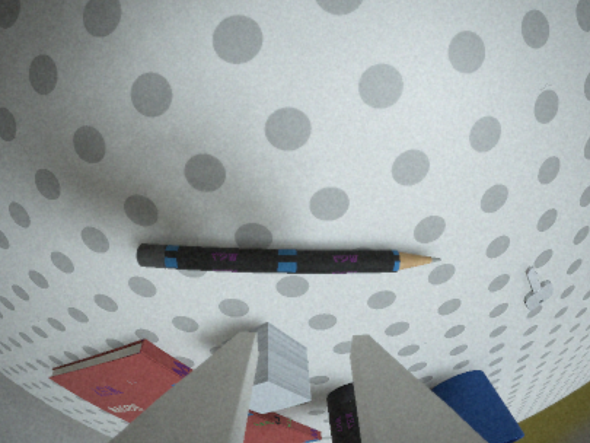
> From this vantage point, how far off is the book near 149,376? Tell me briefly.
About 19.0 centimeters from the camera.
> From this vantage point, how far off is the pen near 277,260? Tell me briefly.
About 12.8 centimeters from the camera.
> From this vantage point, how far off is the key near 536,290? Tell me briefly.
About 16.9 centimeters from the camera.
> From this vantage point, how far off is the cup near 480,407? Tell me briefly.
About 20.5 centimeters from the camera.
